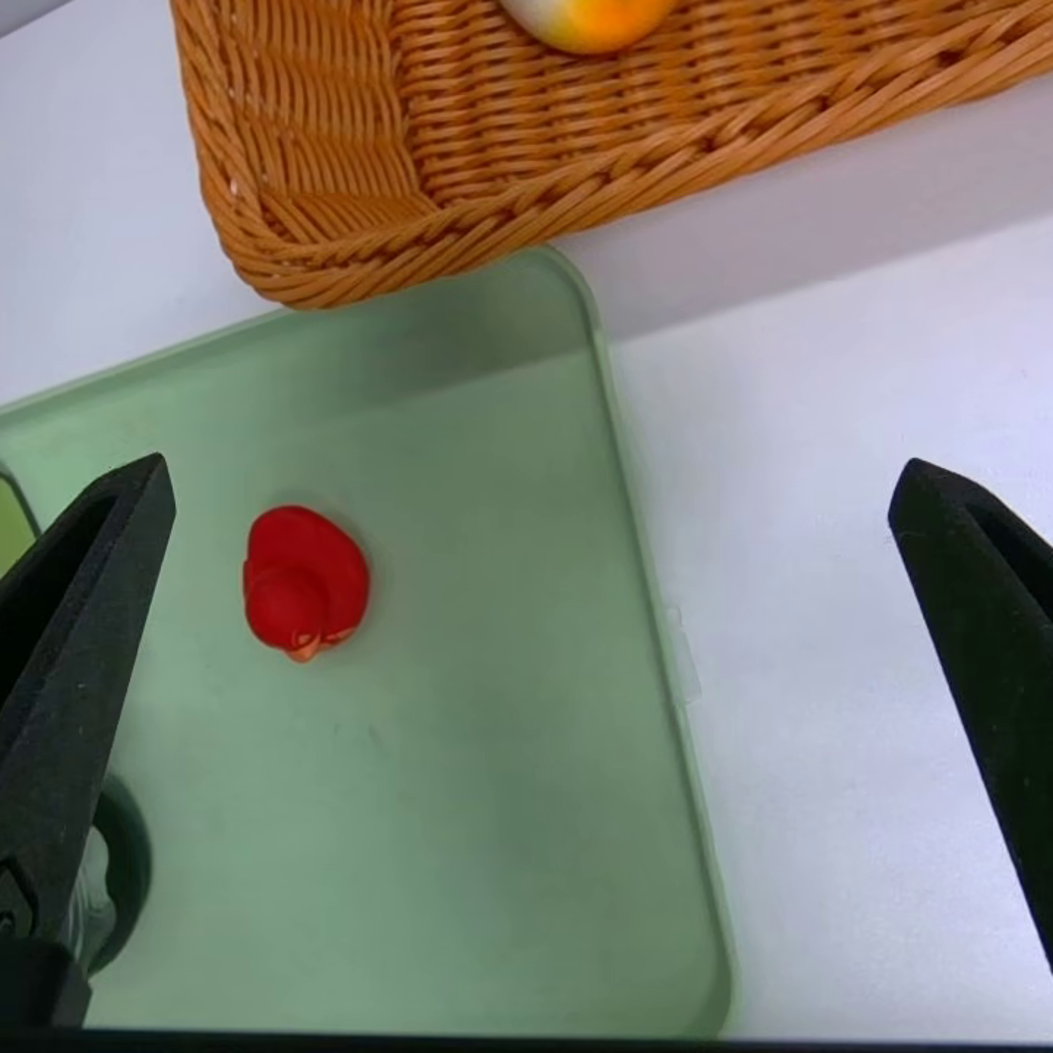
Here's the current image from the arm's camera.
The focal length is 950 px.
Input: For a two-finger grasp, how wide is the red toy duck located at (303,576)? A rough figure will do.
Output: My estimate is 4 cm.
